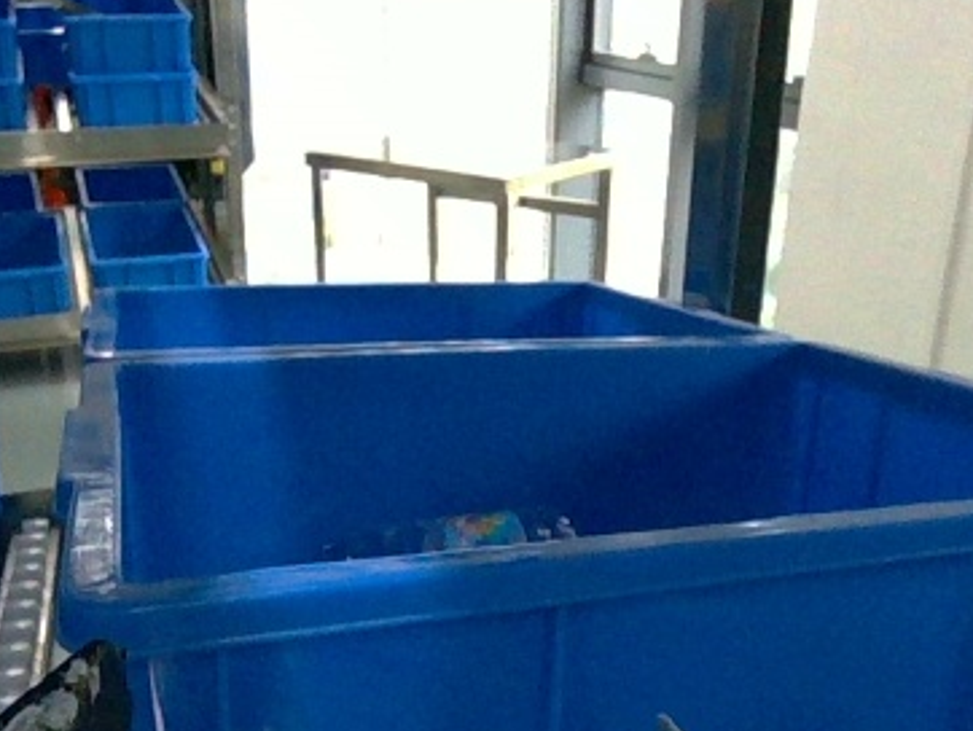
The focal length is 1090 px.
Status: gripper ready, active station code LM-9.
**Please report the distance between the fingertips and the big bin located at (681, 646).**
25.5 centimetres.

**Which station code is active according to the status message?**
The active station code is LM-9.

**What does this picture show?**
It shows large blue plastic bins in an indoor work area, with racks of smaller blue bins and bright windows behind them.

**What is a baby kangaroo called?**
A joey

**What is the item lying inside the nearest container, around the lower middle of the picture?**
A clear plastic bottle with a colourful label

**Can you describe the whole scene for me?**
Two large blue plastic bins stand one behind the other in the foreground, and the nearer one has an item with a colourful label inside. Smaller blue bins sit on metal racks to the left. Behind them are a metal frame, bright windows and a pale wall on the right.

